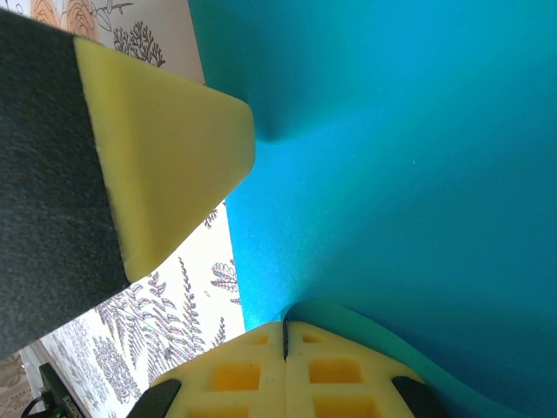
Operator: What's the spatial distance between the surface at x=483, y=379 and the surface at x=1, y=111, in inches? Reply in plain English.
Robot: roughly 3 in
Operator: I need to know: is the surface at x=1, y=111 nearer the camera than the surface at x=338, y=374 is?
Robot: Yep
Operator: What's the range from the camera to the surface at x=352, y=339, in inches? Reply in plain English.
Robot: About 3 in.
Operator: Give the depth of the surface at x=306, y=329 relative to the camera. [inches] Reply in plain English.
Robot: It's 3 in away.
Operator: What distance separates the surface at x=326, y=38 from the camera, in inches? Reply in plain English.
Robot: About 3 in.
